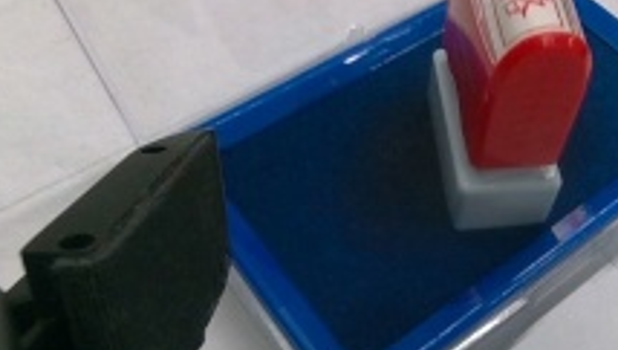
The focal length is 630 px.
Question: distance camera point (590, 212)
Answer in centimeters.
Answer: roughly 14.3 centimeters

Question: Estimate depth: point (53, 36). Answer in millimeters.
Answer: roughly 212 millimeters

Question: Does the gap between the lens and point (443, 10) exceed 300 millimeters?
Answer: no

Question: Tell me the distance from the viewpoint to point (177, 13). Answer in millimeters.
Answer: roughly 215 millimeters

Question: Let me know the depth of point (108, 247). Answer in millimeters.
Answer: roughly 75 millimeters

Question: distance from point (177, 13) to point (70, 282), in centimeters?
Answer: roughly 15.7 centimeters

